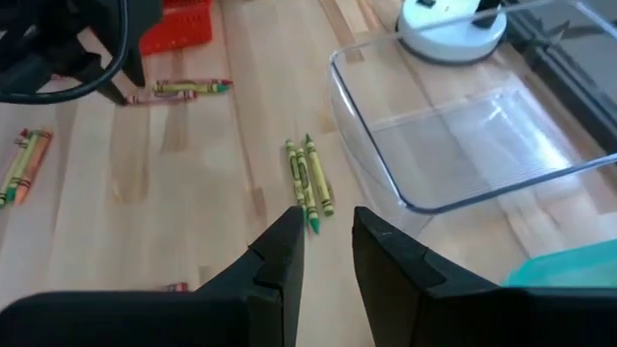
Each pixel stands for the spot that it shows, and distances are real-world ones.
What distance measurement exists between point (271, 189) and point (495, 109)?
258 mm

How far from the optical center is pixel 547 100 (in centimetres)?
36.2

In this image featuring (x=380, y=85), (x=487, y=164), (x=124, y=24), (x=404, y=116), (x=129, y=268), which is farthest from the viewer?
(x=380, y=85)

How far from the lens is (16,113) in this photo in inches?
14.87

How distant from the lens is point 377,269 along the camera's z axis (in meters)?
0.08

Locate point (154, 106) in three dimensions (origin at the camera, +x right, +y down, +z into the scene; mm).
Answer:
(-179, -78, 375)

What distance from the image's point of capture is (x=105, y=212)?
308mm

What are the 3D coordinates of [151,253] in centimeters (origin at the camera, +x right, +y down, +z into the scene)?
(-13.9, 7.1, 28.7)

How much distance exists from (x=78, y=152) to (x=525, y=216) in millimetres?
450

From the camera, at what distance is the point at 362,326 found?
0.25 m

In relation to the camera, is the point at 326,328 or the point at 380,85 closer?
the point at 326,328

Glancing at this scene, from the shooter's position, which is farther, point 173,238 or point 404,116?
point 404,116

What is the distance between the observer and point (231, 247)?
288mm

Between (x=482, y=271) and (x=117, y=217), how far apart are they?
12.92 inches

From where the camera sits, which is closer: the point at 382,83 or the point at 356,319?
the point at 356,319

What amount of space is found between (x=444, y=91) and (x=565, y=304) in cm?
37.6

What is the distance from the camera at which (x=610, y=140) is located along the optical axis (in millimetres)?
321

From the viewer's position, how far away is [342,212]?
0.987 ft

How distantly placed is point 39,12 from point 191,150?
6.39 inches

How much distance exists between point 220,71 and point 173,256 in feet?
0.76

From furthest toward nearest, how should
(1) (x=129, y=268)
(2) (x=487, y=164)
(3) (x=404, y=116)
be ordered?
1. (3) (x=404, y=116)
2. (2) (x=487, y=164)
3. (1) (x=129, y=268)

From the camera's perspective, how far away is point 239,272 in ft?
0.21

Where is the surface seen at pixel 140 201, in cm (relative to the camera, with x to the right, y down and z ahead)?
(-16.3, 2.7, 31.3)
